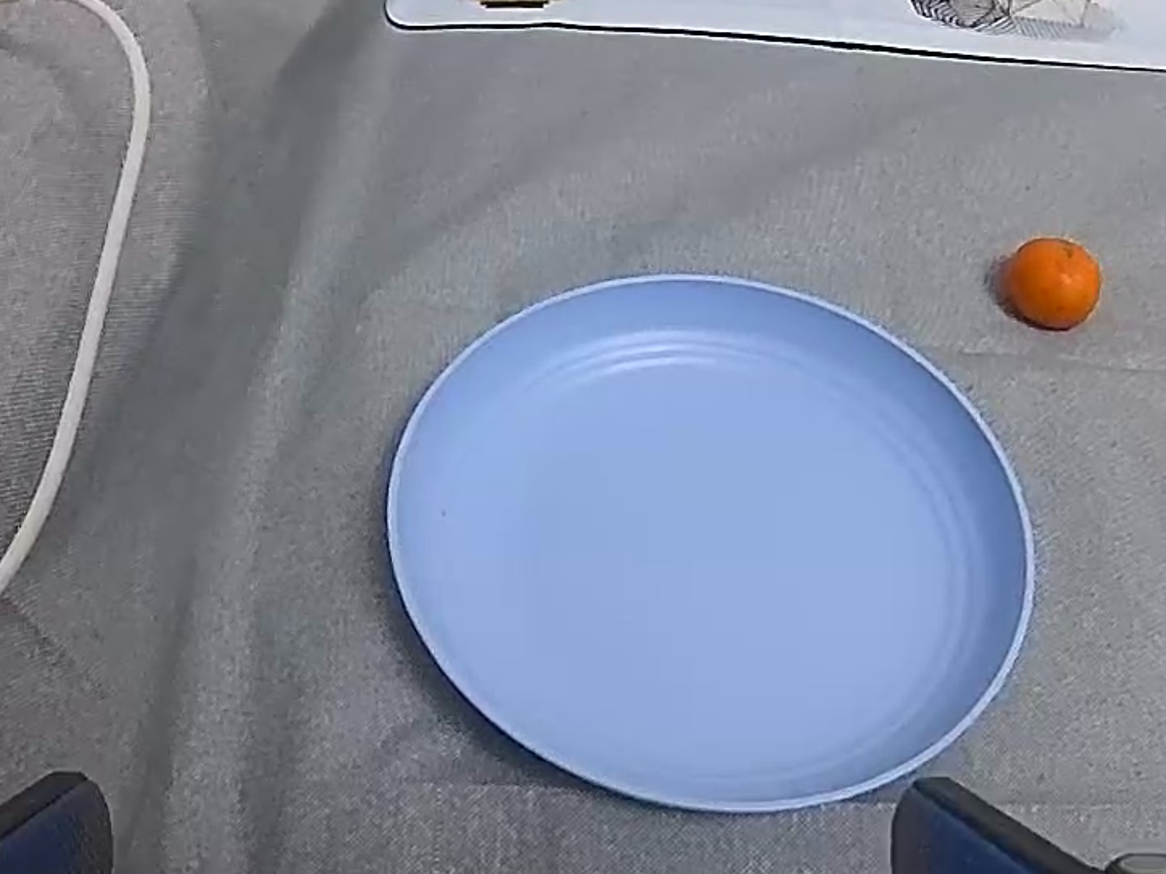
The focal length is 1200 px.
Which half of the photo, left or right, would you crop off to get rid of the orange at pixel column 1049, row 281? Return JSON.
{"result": "right"}

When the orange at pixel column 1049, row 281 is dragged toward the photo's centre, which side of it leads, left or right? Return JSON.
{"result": "left"}

